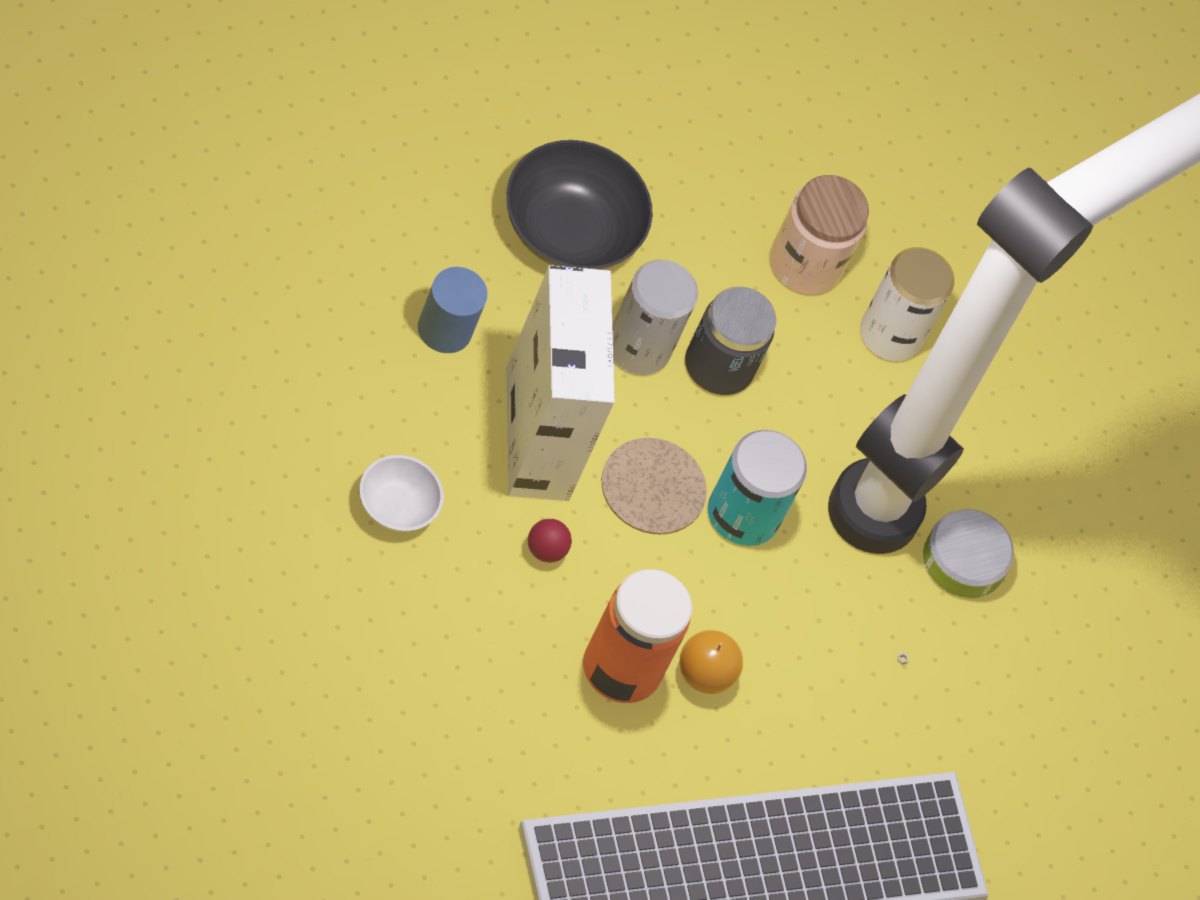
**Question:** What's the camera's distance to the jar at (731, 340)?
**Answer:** 5.26 meters.

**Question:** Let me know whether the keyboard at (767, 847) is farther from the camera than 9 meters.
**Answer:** No.

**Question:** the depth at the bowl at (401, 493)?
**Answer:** 5.21 meters.

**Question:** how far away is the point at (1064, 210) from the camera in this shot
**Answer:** 4.81 meters.

